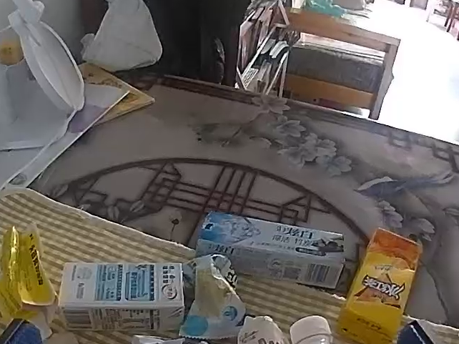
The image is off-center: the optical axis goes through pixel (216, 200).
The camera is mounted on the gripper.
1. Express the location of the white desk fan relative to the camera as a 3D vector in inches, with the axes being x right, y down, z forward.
(-11.0, -7.2, 22.8)
